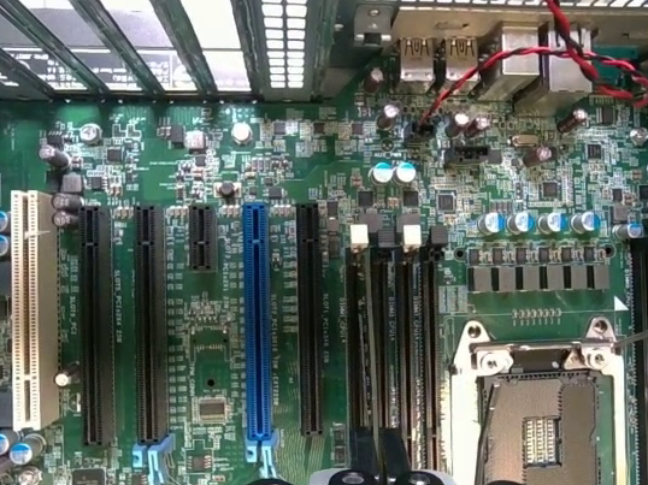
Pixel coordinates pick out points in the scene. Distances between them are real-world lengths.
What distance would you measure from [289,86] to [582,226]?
0.132 metres

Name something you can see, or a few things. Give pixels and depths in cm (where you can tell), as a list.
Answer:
- twisted red-and-black wire (579, 53)
- motherboard (195, 367): 18.7 cm

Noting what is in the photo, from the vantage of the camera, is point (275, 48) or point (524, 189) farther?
point (524, 189)

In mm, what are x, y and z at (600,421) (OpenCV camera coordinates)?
(118, 77, 194)

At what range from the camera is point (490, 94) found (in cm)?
19.4

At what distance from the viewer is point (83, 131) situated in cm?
18.8

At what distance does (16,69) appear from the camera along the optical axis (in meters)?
0.165

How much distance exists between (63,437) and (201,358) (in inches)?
2.39

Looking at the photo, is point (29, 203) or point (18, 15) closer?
point (18, 15)

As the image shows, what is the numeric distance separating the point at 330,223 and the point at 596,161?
119 millimetres

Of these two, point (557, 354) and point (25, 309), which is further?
point (557, 354)

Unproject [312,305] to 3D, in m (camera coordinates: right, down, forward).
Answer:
(-0.004, 0.025, 0.187)

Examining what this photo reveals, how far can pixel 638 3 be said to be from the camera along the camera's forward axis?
0.164 metres

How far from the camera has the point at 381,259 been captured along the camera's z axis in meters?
0.186

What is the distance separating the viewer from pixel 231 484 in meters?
0.184

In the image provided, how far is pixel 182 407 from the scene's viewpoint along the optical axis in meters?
0.186

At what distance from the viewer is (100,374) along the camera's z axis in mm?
180
